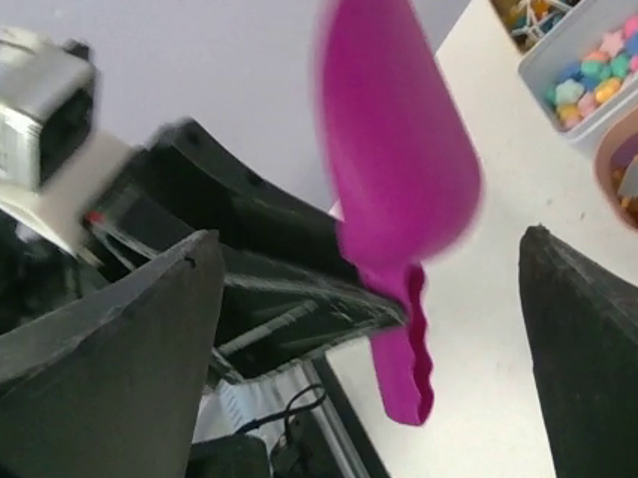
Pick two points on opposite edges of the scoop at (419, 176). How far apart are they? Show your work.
Actual size: about 4.8 cm
Edge pixels: (336, 191), (477, 166)
Apparent size = sqrt((477 - 336)^2 + (191 - 166)^2) = 143 px
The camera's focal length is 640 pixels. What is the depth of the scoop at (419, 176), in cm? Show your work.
Depth = focal length * actual size / apparent size = 640 * 4.8 / 143 = 21.5 cm
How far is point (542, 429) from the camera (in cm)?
45.1
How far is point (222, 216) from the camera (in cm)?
27.7
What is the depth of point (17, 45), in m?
0.24
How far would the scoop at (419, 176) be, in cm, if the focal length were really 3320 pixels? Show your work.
Depth = focal length * actual size / apparent size = 3320 * 4.8 / 143 = 111.4 cm
